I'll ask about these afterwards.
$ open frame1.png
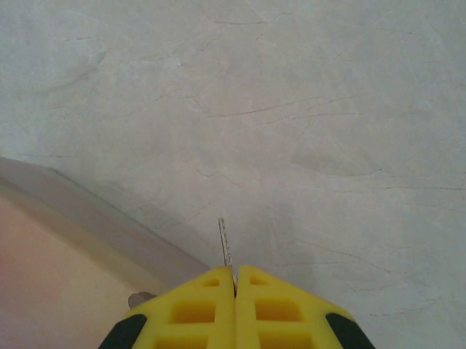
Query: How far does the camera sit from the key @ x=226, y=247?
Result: 17.2 cm.
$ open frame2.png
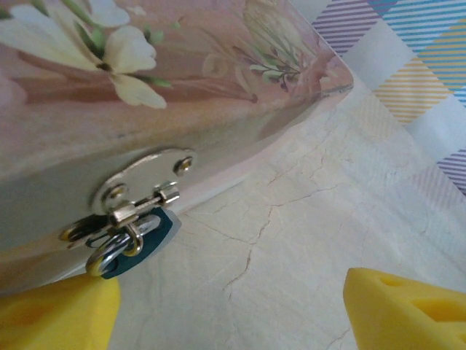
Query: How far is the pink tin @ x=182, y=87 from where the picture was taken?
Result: 6.7 cm.
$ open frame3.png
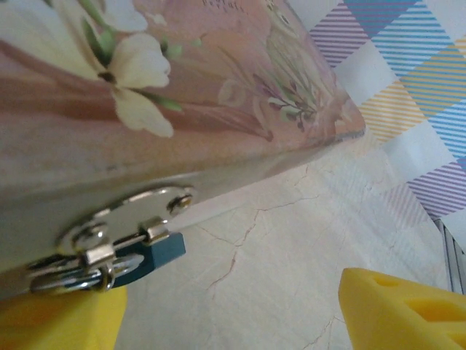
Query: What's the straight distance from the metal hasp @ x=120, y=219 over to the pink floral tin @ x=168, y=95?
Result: 2.8 cm.
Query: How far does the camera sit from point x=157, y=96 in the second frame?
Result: 6.1 cm.
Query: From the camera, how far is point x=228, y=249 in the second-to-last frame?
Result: 14.8 cm.
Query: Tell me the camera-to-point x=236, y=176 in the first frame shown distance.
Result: 18.1 cm.
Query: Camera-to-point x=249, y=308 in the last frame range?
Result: 14.5 cm.
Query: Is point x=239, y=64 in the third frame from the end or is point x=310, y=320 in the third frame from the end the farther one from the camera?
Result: Point x=239, y=64 in the third frame from the end.
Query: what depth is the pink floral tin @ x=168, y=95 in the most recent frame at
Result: 6.3 cm.
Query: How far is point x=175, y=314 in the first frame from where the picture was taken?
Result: 7.0 cm.
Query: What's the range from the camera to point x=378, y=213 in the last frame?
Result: 33.3 cm.
